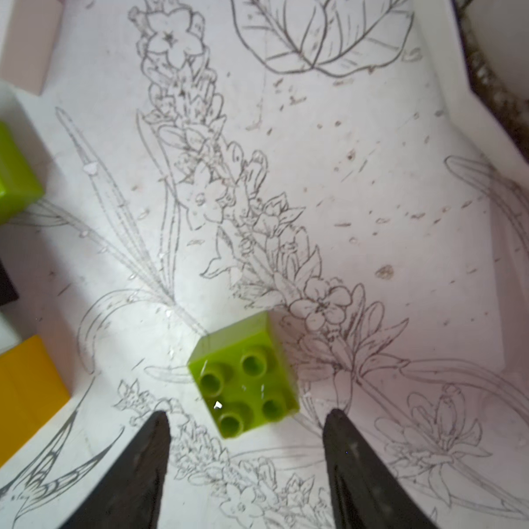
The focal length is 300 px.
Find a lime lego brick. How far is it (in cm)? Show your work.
Position in the image: (240, 368)
Edge pixels: (202, 395), (285, 359)
Size in the image = √((285 − 202)² + (395 − 359)²) = 90 px
Actual size ≈ 3.2 cm
Distance = focal length × actual size / size in the image = 300 × 3.2 / 90 = 10.7 cm
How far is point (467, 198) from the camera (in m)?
0.108
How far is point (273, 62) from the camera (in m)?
0.106
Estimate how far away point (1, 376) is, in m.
0.114
